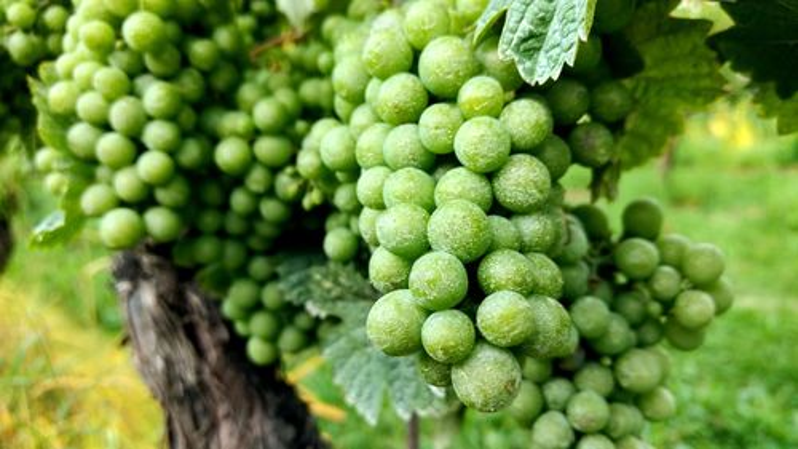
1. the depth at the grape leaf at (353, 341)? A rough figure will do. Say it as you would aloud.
thirteen inches
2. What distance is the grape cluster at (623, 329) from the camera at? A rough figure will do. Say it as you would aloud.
eleven inches
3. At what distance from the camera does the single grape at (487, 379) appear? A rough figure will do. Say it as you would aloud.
nine inches
